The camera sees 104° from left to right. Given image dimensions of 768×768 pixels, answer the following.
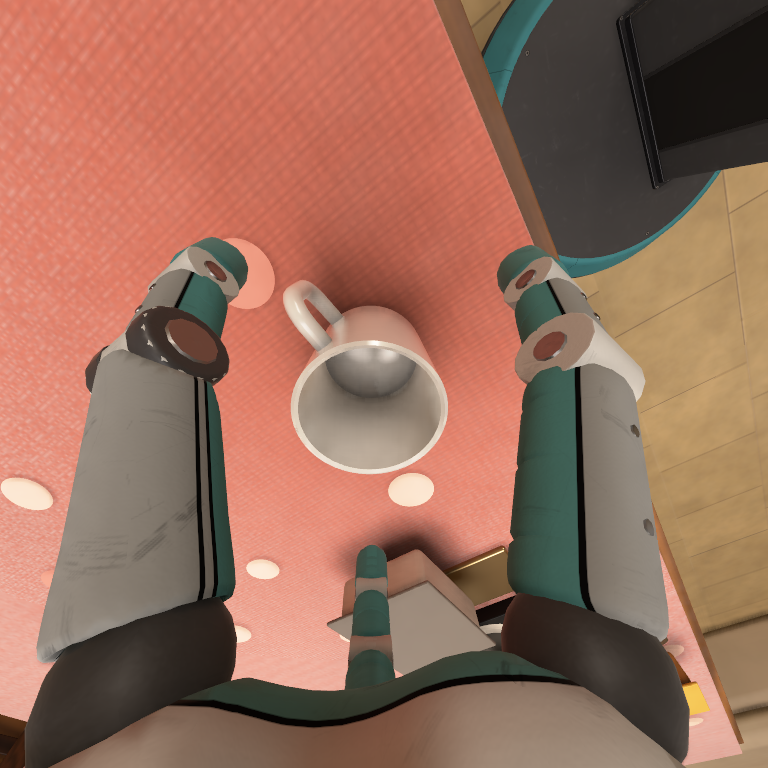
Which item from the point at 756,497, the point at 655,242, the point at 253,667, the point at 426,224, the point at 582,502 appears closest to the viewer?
the point at 582,502

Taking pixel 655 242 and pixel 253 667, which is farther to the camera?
pixel 655 242

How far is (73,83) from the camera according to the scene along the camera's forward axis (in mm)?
174

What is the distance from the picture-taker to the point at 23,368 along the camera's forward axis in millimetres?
252

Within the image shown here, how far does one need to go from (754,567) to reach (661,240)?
2.196m

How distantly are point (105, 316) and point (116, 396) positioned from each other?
26.5 cm

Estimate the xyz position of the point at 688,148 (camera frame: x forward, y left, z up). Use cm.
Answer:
(55.5, -56.7, 43.9)

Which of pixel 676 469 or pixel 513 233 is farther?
pixel 676 469

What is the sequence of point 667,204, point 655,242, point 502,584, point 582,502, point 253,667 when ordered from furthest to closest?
point 655,242 > point 667,204 > point 253,667 > point 502,584 > point 582,502

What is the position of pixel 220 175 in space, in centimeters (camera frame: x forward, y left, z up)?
(19.6, 10.8, 13.7)

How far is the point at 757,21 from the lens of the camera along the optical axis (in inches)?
15.54

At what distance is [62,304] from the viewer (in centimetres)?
23.0

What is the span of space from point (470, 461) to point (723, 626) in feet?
10.852

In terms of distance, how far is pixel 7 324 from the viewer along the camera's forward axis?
9.26 inches

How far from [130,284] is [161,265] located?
30 millimetres

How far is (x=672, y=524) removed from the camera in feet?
5.146

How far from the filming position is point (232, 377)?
262mm

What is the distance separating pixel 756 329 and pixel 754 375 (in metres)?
0.213

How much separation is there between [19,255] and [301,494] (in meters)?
0.296

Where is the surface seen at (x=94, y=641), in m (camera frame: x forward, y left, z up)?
(0.032, 0.031, -0.027)

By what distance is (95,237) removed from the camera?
210mm

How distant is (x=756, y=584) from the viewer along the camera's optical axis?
185.4 centimetres

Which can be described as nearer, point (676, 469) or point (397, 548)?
point (397, 548)
